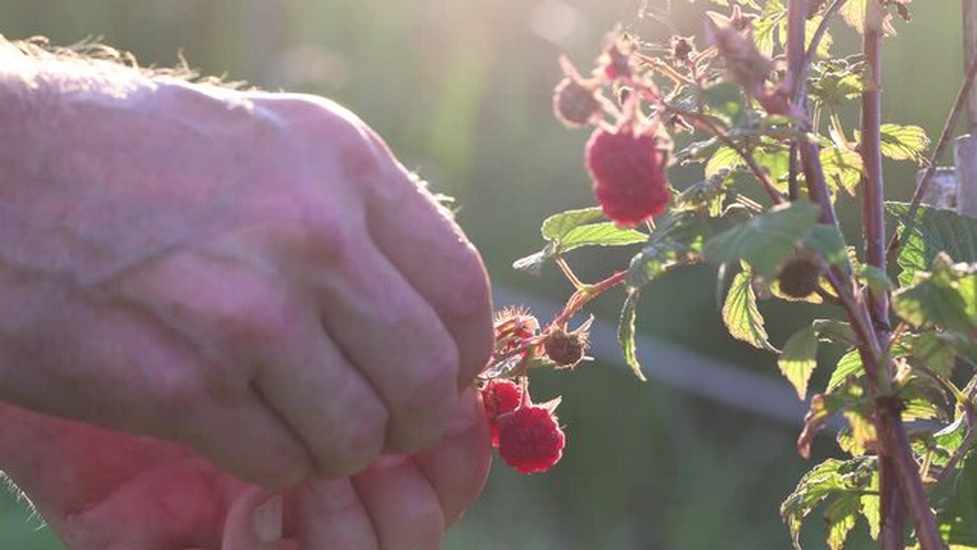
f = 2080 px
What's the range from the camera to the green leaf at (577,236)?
approx. 51.1 centimetres
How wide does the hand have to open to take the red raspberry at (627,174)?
approx. 2.0 centimetres
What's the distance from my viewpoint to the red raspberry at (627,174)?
approx. 43.1 centimetres
